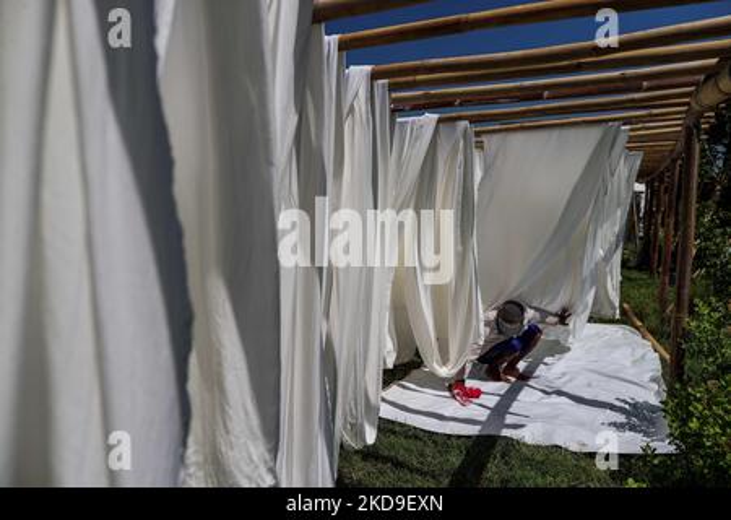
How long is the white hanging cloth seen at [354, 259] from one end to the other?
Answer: 2.48 m
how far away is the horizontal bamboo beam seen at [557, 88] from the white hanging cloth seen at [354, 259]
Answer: 2.06 m
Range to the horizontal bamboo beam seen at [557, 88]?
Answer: 4.70 m
